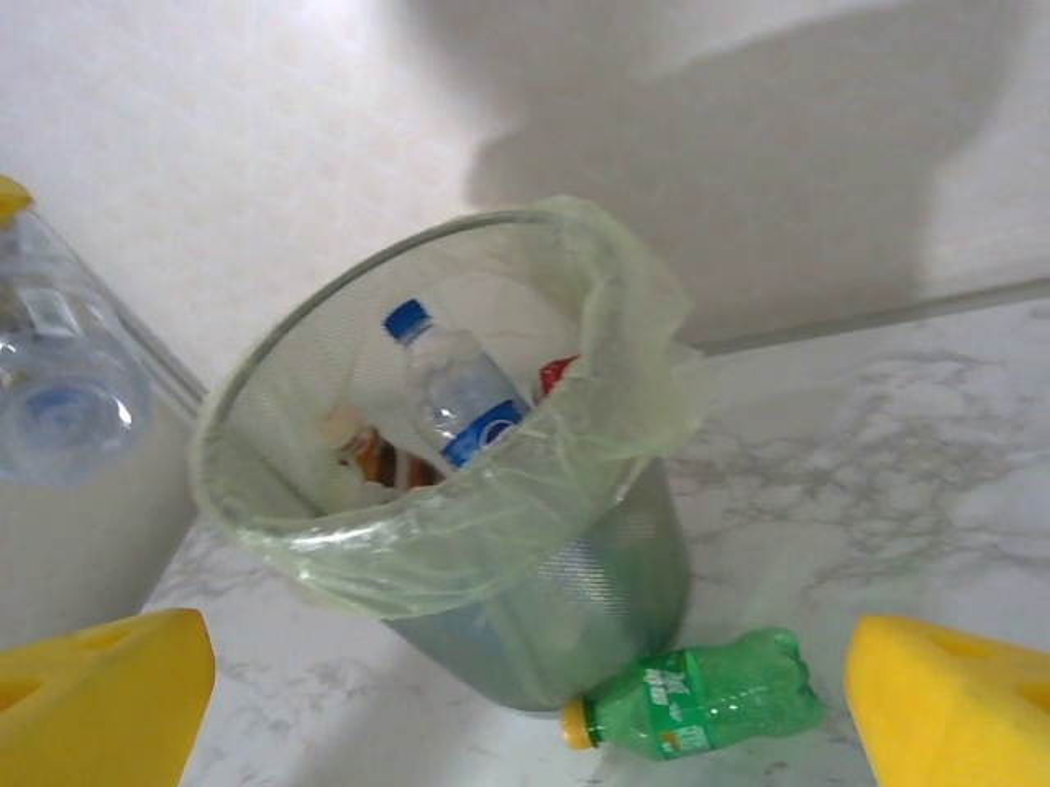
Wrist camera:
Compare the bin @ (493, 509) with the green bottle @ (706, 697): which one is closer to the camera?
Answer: the bin
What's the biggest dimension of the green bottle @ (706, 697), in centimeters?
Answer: 15.7 centimeters
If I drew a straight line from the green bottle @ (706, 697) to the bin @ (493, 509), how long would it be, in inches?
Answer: 8.4 inches
